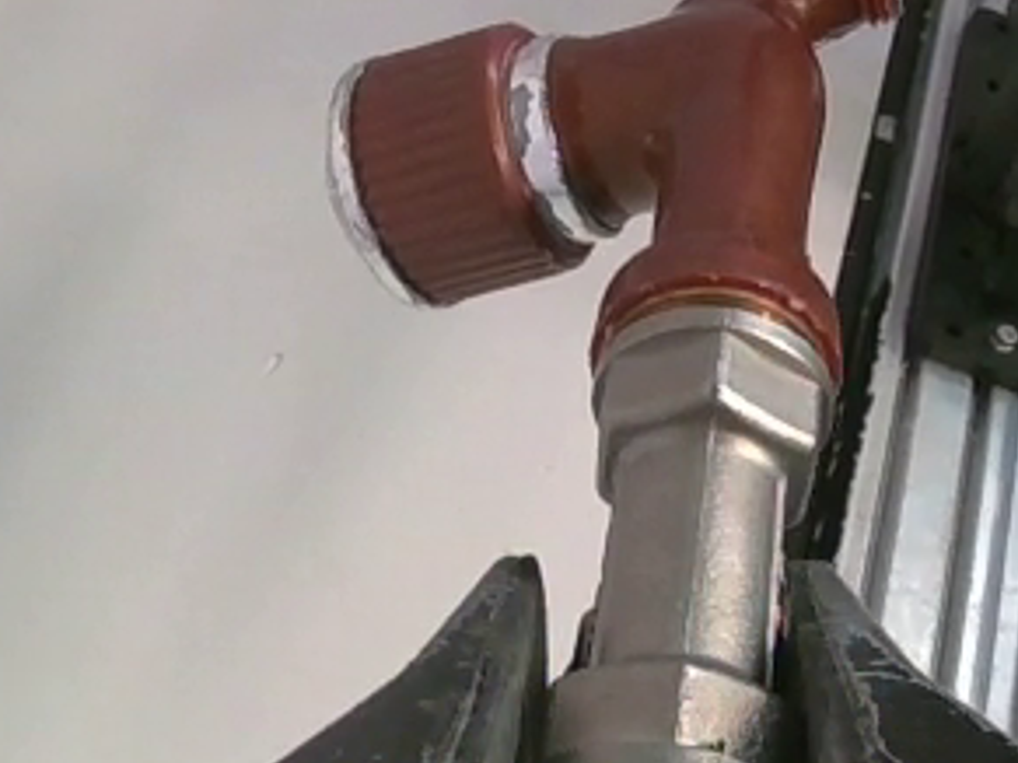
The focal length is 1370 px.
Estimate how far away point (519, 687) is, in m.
0.115
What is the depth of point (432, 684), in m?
0.107
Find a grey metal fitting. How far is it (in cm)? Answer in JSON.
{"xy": [680, 635], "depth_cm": 11.9}
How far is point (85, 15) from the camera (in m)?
0.488
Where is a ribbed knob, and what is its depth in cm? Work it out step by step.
Position in the image: (432, 180)
Edges: (416, 45), (477, 293)
Apparent size = sqrt((477 - 416)^2 + (293 - 45)^2) = 255 px
Real size: about 3.6 cm
Depth = focal length * real size / apparent size = 1370 * 3.6 / 255 = 19.3 cm
